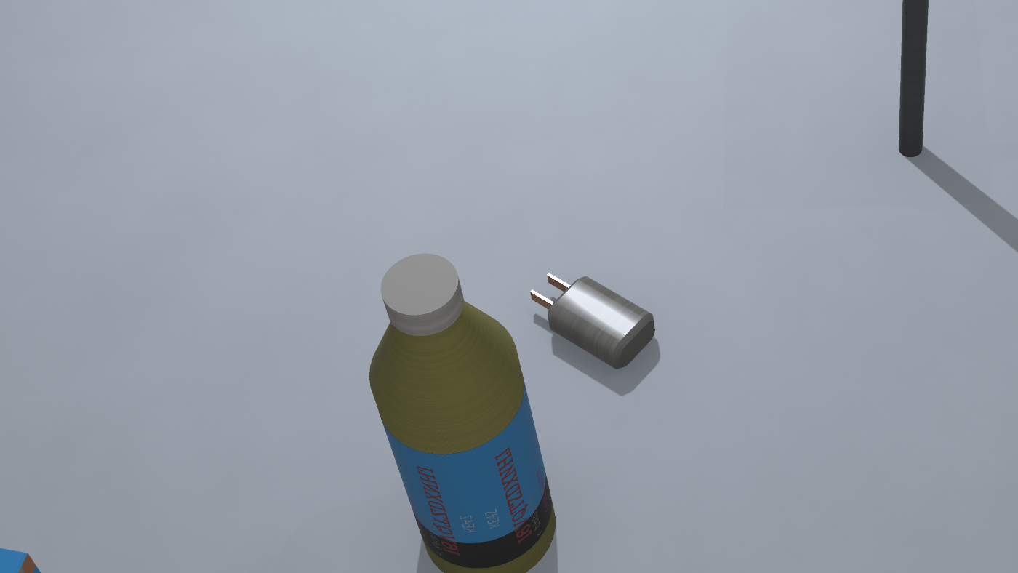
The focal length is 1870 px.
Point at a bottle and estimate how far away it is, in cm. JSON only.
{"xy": [459, 424], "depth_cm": 73.3}
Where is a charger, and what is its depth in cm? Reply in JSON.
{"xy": [598, 321], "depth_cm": 88.7}
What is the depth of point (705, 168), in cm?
96.4
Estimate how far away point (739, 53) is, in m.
1.012
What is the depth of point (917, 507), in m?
0.822
